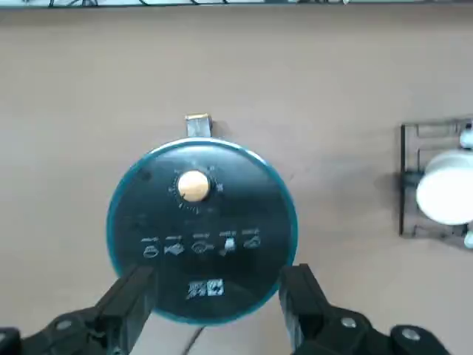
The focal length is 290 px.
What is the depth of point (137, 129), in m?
0.560
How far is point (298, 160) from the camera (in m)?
0.566
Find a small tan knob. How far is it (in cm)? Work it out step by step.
Location: (193, 183)
Edges: (177, 186), (209, 186)
Size in the image = 209 - 177 = 32 px
True size: about 3.2 cm
Distance = focal length * true size / size in the image = 290 * 3.2 / 32 = 29.0 cm
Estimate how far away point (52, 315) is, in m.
0.588
